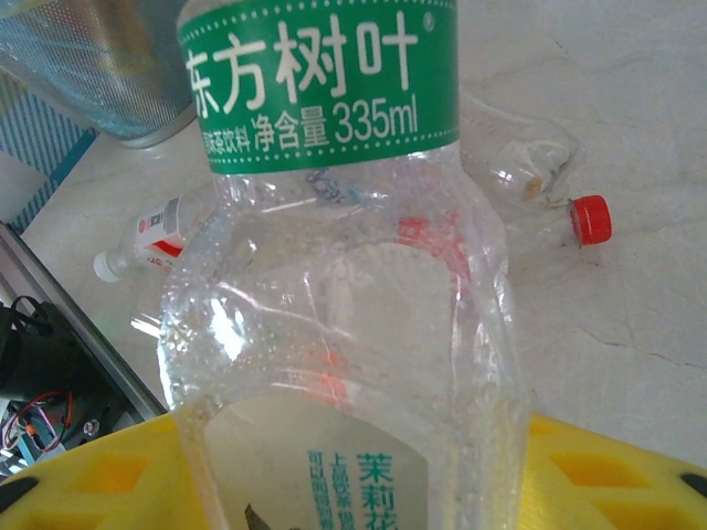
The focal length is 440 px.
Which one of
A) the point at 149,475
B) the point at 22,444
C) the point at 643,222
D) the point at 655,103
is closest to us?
the point at 149,475

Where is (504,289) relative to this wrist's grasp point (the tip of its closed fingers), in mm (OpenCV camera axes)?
(107, -19, 208)

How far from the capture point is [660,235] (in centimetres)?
28.0

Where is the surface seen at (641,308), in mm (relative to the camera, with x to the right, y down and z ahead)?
(183, 26, 269)

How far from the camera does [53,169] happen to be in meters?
0.639

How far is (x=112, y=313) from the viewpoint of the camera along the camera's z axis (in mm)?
456

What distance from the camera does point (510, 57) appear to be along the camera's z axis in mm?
379

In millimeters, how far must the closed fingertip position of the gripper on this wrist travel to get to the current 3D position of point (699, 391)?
250

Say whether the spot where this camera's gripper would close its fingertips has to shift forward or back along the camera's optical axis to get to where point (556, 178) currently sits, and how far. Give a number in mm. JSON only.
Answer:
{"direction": "forward", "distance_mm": 187}

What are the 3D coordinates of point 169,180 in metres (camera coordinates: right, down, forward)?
(-0.207, -0.100, 0.500)

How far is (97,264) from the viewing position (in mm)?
422

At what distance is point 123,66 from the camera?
428 millimetres

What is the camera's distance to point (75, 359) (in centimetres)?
43.2

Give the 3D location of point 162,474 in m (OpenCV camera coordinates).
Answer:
(-0.028, 0.031, 0.064)

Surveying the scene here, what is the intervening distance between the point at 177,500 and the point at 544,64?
0.410 metres

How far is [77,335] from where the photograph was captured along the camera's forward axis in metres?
0.459

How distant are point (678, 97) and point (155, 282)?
18.84 inches

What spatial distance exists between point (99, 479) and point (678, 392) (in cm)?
29.2

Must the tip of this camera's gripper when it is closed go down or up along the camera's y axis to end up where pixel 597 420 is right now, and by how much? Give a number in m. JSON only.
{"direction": "down", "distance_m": 0.056}

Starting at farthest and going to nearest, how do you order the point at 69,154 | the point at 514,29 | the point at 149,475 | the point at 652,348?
the point at 69,154 > the point at 514,29 > the point at 652,348 > the point at 149,475

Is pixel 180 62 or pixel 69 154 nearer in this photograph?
pixel 180 62

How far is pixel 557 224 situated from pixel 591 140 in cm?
8.6

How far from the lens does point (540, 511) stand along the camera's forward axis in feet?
0.207

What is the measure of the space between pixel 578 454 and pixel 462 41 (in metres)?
0.422

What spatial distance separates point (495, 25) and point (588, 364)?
1.029ft

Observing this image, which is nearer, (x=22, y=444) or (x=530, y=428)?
(x=530, y=428)

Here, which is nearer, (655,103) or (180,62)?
(655,103)
